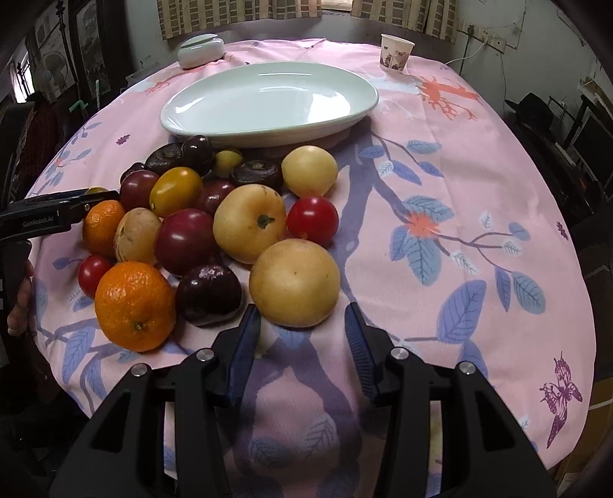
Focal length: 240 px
Prompt: When passing the round tan fruit at (x=294, y=279) over to the small tan fruit at (x=137, y=230), does the object travel rightward in the photo?
Response: no

Prompt: Rotate the picture 90 degrees clockwise. Does the round tan fruit at (x=294, y=279) end up above or below the small tan fruit at (x=137, y=230)?
Response: below

